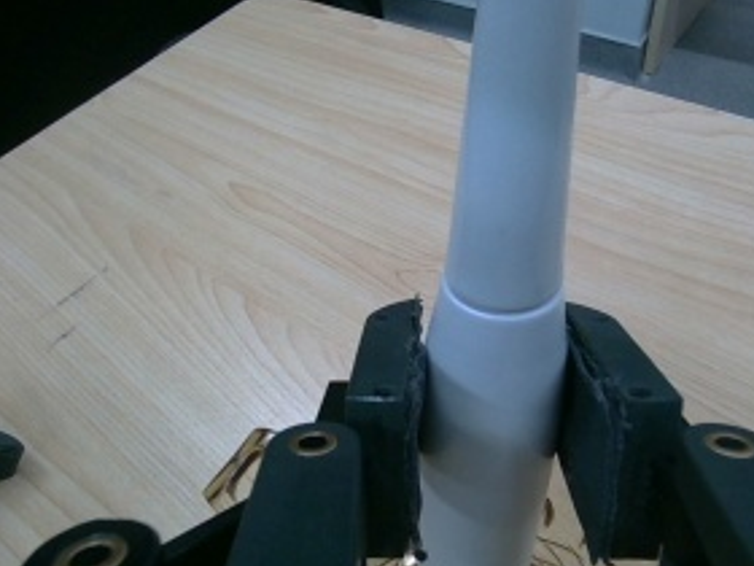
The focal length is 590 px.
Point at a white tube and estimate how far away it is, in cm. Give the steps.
Location: (496, 332)
Endpoints: (436, 308), (562, 316)
Span in the image = √((562 − 436)² + (316 − 308)²) = 126 px
Real span ≈ 1.9 cm
Depth = focal length × real span ÷ span in the image = 590 × 1.9 ÷ 126 = 8.9 cm
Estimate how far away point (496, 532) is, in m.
0.100
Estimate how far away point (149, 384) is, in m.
0.252
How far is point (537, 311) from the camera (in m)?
0.084
